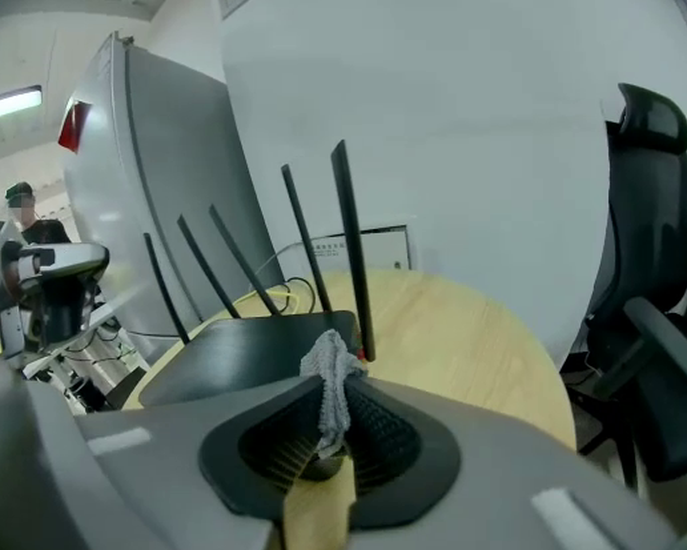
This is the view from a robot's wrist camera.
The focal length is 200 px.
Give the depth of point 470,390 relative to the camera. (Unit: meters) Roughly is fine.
Point 470,390 sits about 0.14m away.
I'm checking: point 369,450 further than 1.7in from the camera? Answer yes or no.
yes
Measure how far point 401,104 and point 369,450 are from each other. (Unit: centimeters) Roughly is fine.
Around 48cm, point to point.
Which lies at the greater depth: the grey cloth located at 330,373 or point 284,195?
Point 284,195 lies farther out.
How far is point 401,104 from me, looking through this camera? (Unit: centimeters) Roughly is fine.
Roughly 31cm from the viewpoint.
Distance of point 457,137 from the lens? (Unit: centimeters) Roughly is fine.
It's roughly 30cm from the lens.
